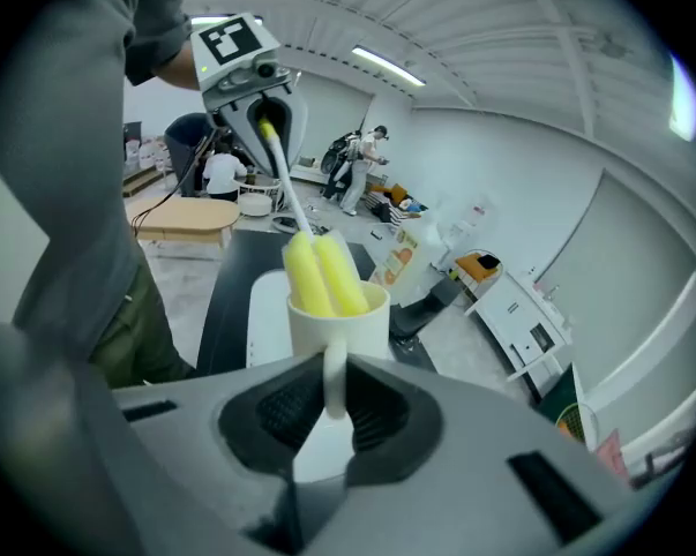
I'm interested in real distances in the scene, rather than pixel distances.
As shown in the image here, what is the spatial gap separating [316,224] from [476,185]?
2491 millimetres

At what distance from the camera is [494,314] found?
163.6 centimetres

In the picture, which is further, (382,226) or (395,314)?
(382,226)

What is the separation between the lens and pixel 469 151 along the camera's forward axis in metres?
2.121

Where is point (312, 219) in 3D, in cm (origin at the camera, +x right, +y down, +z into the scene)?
(-50.6, -82.9, 235.6)

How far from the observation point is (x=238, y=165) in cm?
163.0

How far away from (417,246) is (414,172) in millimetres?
3788

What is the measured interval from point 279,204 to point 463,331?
280.1cm

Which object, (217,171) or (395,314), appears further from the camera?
(217,171)

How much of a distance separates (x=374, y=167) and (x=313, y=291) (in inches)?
183.57

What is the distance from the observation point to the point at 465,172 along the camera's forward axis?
2248mm

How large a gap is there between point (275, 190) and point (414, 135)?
11.008 feet

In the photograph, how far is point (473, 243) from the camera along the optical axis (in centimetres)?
224.5

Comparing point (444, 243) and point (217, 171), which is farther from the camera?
point (444, 243)

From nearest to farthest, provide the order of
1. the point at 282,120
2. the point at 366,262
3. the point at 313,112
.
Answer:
the point at 282,120 → the point at 366,262 → the point at 313,112

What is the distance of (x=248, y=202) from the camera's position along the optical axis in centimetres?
179.9

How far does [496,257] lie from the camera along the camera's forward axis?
195.4 centimetres

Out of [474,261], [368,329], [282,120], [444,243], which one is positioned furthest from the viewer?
[444,243]

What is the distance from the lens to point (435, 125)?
8.427 feet

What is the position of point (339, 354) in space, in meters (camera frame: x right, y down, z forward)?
(-0.005, 0.047, 0.102)

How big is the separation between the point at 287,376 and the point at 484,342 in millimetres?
2401

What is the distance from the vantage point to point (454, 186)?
246.4cm

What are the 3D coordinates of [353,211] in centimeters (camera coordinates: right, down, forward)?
(11.0, -120.8, 303.6)
